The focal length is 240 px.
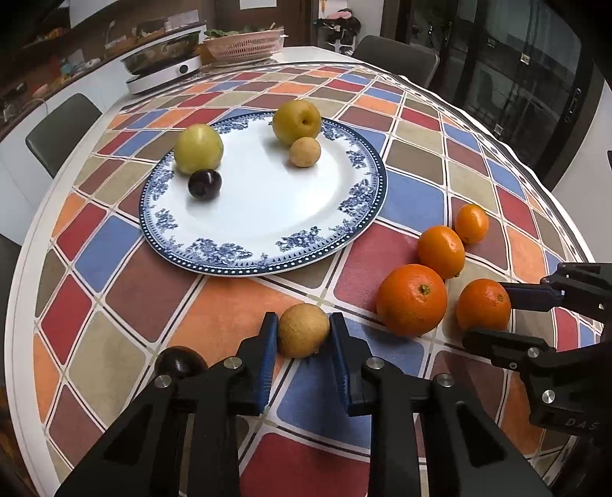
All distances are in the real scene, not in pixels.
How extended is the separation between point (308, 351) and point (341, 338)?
0.021 metres

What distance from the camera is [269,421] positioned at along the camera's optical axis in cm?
10.1

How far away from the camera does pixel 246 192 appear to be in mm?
181

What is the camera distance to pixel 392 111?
11.68 inches

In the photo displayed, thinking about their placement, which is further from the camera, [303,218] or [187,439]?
[303,218]

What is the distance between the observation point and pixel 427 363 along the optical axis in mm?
116

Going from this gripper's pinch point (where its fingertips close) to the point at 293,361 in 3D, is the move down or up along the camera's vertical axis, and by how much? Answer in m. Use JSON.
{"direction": "down", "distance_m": 0.020}

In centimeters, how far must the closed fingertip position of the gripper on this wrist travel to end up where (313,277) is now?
2.9

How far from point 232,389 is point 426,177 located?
0.240 metres

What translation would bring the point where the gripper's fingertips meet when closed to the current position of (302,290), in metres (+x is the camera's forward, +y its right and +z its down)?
(0.011, 0.000, -0.016)

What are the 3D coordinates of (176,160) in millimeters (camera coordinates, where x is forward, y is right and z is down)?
(174, -113, -89)

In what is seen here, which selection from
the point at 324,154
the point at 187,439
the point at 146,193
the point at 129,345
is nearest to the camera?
the point at 187,439

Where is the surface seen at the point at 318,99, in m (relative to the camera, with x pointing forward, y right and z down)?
(0.304, 0.023, -0.249)

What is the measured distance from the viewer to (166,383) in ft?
0.206

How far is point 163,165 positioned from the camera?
19.4cm

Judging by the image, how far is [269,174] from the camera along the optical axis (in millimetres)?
193

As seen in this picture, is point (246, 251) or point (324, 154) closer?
point (246, 251)

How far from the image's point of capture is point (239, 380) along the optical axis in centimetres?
7.4

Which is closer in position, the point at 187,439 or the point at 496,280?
the point at 187,439

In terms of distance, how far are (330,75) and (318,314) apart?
1.751ft

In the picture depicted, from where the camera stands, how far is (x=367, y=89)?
1.169ft

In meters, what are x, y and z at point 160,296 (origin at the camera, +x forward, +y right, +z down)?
(0.136, -0.096, 0.025)

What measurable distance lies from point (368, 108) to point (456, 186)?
0.190 metres

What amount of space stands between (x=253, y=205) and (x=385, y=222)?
0.102 meters

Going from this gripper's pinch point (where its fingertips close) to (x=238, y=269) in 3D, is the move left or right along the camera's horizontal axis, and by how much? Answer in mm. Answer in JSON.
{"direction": "left", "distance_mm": 38}

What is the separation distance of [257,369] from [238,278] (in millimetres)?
76

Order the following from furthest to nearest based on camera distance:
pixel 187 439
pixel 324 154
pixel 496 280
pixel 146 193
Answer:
pixel 324 154, pixel 146 193, pixel 496 280, pixel 187 439
